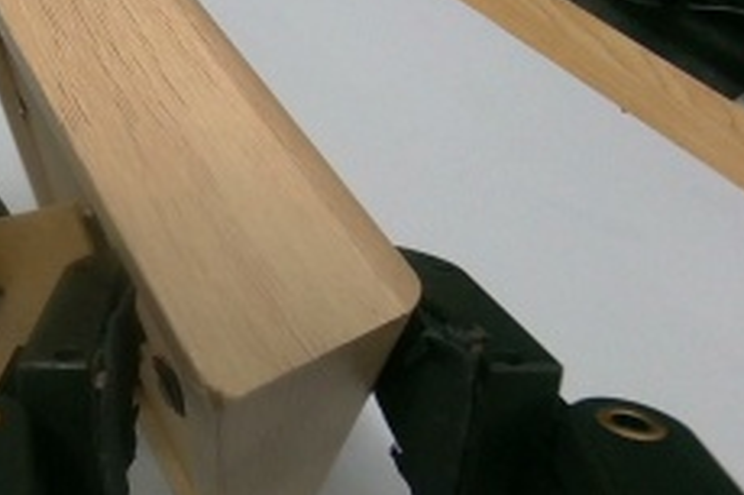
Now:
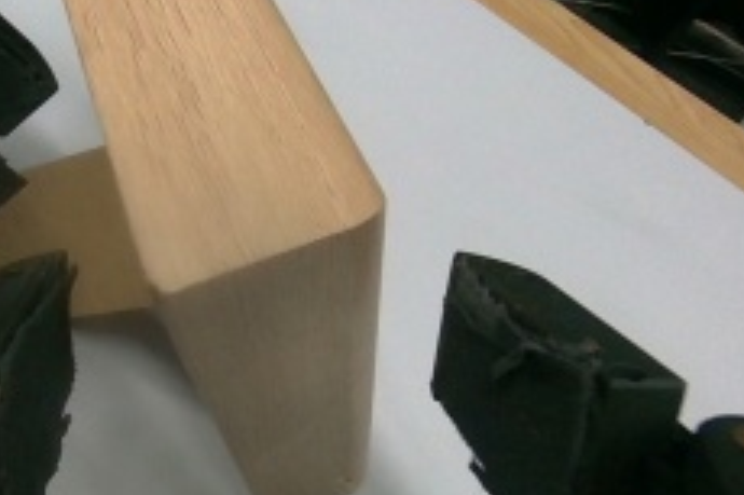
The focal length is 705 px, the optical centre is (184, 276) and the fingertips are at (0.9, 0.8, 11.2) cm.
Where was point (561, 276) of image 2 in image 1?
[487, 271]
